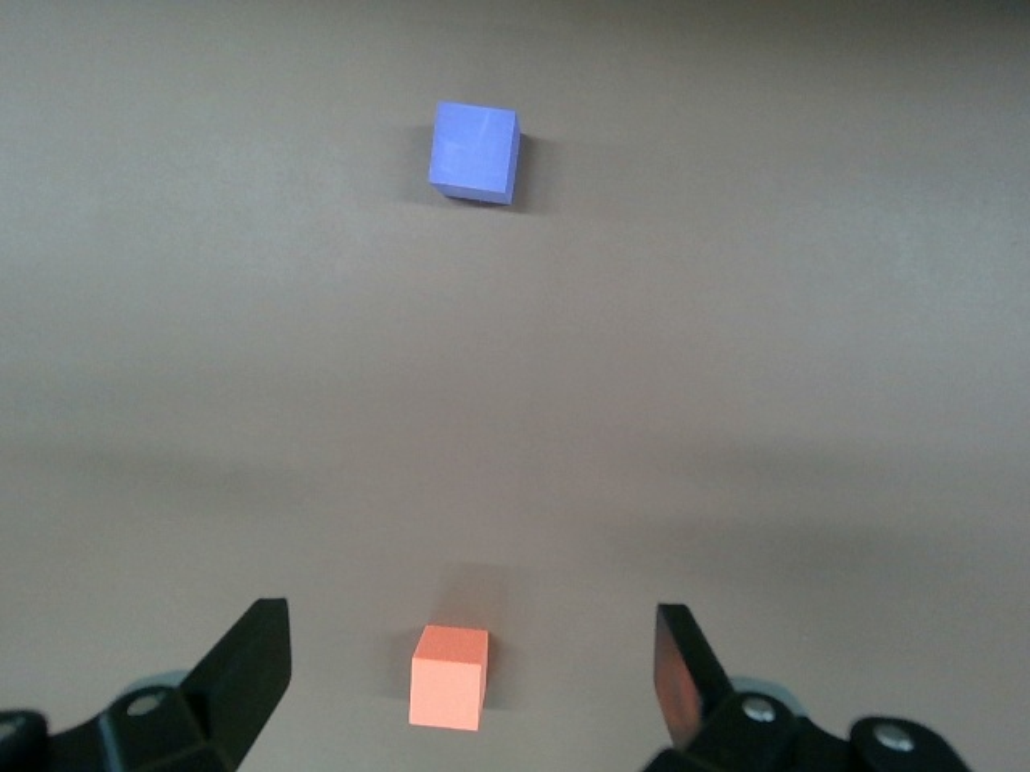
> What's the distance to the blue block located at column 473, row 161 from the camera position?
The camera is 47.1 cm from the blue block located at column 473, row 161.
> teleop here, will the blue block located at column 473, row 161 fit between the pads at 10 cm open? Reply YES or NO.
YES
